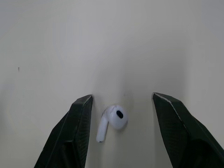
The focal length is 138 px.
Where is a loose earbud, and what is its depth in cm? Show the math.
Position in the image: (113, 121)
Endpoints: (97, 129), (125, 110)
Apparent span = sqrt((125 - 97)^2 + (129 - 110)^2) = 34 px
True span ≈ 2.4 cm
Distance from the camera = focal length * true span / apparent span = 138 * 2.4 / 34 = 9.7 cm
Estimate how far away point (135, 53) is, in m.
0.104
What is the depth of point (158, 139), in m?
0.099
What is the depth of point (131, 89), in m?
0.103
